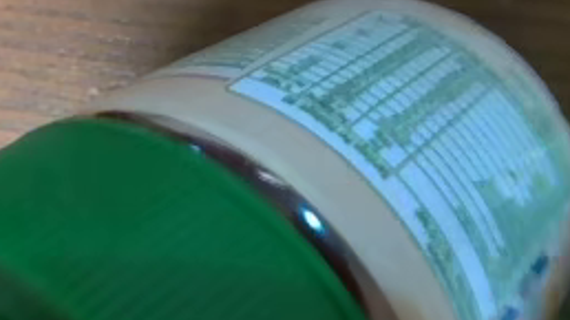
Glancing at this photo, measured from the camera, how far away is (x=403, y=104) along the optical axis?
0.10 m

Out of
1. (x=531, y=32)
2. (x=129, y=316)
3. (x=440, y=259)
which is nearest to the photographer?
(x=129, y=316)

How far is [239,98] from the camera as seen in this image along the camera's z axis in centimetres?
8.7

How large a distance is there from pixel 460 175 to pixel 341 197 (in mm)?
21

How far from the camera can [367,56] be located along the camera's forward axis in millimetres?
102

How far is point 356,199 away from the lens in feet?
0.26

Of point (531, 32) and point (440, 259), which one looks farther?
point (531, 32)

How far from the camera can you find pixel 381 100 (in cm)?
9.5

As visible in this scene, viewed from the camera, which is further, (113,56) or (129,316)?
(113,56)

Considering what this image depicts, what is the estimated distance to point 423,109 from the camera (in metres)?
0.10

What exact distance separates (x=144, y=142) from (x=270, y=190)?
0.01 meters

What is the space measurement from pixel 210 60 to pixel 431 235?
37 mm

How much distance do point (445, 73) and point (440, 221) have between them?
27 millimetres

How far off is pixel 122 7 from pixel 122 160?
0.277 feet

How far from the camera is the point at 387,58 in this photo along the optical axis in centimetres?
10.3

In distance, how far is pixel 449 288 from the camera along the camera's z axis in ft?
0.28

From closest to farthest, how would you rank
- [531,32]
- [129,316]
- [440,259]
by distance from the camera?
[129,316] → [440,259] → [531,32]

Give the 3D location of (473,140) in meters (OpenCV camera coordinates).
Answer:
(0.025, -0.002, 0.099)

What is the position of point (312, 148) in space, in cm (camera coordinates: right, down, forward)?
(0.3, -0.1, 8.3)

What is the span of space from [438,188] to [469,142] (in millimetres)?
12

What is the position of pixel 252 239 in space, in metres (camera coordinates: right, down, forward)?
(-0.003, 0.008, 0.071)

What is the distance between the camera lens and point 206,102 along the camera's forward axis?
0.281ft

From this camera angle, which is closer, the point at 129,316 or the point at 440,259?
the point at 129,316
